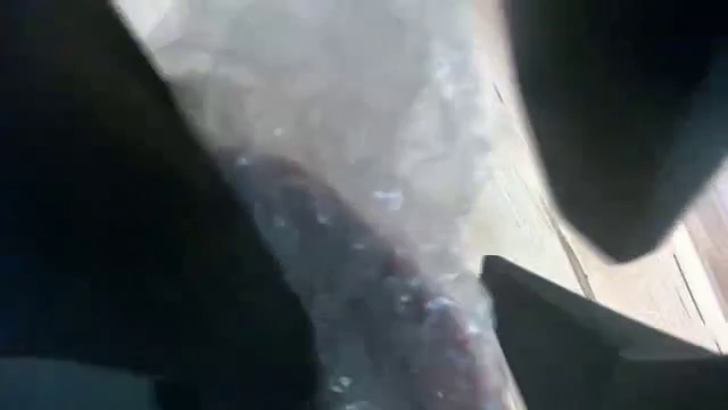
[request] what is distance of point (x=681, y=244) to the camera
In inches, please.
[reply] 5.5 inches
[request] I'd like the distance from the camera to point (x=378, y=239). In inches, please.
[reply] 5.0 inches
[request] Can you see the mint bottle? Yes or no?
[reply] no
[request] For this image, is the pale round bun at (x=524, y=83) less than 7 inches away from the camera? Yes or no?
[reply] not found
